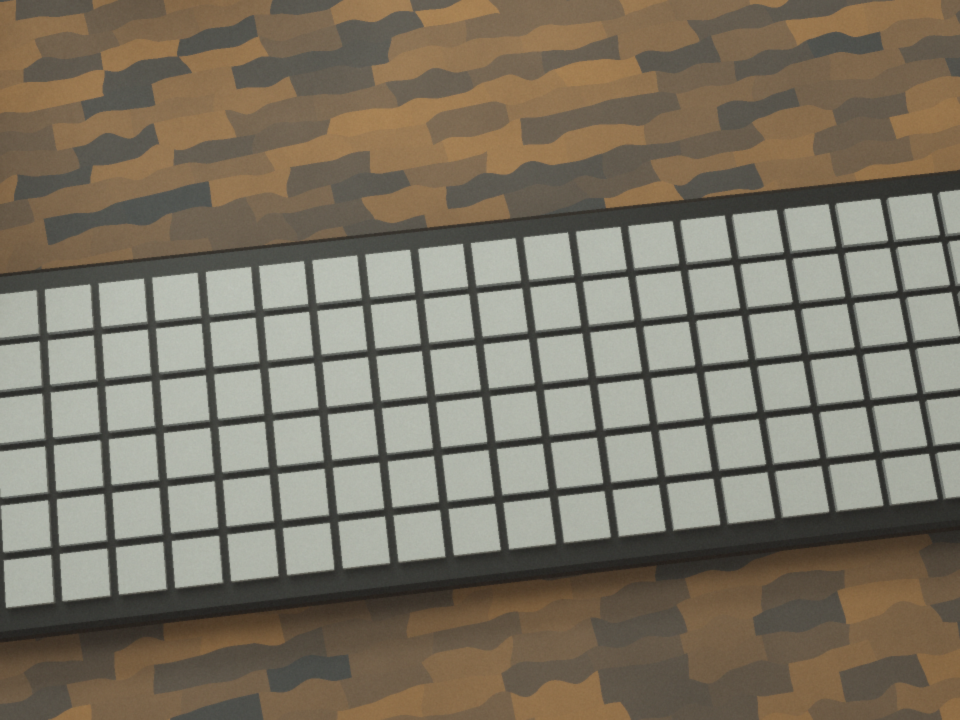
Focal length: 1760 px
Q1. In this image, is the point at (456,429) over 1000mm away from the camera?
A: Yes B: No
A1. B

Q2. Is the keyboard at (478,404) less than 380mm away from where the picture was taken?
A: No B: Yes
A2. A

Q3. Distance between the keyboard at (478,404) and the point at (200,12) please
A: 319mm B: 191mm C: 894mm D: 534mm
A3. B

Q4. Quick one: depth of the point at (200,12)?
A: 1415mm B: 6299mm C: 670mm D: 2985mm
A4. C

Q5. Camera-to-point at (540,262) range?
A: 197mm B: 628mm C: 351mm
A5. B

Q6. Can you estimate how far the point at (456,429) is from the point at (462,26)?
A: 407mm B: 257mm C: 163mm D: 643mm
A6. C

